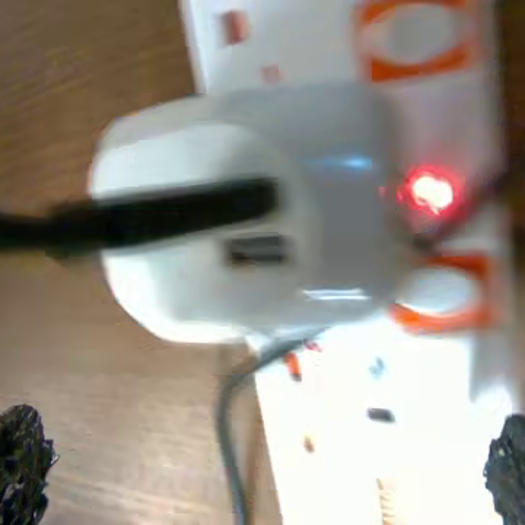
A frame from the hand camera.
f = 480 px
the red light near column 432, row 190 ahead of fingertips along the gripper's axis: 1 inch
depth reading for the white adapter near column 226, row 289: 3 inches
depth of the socket near column 382, row 416: 5 inches
side shift to align with the socket near column 382, row 416: right 1 inch
